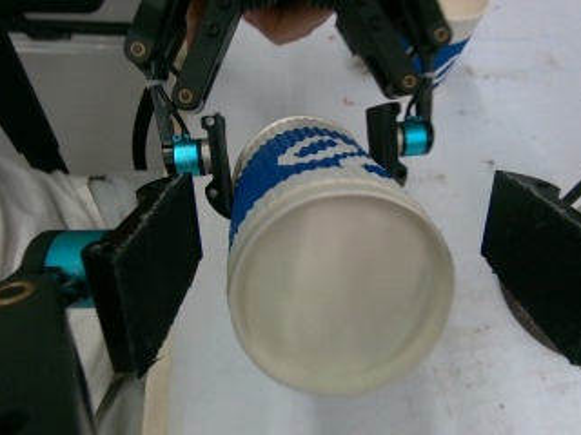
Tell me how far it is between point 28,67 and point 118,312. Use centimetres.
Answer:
152.3 centimetres
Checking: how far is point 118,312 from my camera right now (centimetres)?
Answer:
6.9 centimetres
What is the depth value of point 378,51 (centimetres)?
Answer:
14.9 centimetres
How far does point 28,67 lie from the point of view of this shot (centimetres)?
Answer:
127.4 centimetres
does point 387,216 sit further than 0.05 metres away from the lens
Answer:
yes
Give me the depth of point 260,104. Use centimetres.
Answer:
36.0 centimetres
